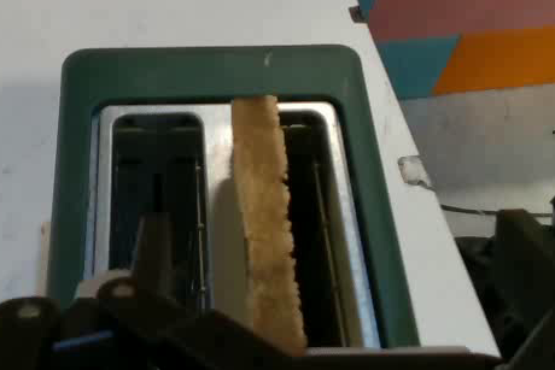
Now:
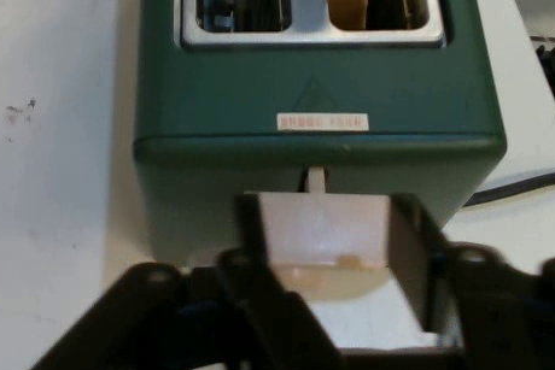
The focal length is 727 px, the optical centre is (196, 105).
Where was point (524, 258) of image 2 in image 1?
out of view
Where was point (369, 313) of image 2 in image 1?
out of view
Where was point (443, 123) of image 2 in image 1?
out of view
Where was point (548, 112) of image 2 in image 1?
out of view
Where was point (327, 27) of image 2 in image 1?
out of view
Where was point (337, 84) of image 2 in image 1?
out of view
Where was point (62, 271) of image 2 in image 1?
out of view
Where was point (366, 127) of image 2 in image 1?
out of view
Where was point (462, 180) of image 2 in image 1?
out of view
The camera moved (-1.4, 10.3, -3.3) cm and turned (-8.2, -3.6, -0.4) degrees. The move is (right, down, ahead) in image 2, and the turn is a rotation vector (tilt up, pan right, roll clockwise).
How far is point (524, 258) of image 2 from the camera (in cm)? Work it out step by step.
In image 1: out of view, so can't triangulate
Estimated depth ≈ 37.7 cm
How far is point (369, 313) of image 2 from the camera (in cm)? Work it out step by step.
In image 1: out of view, so can't triangulate
Estimated depth ≈ 36.8 cm
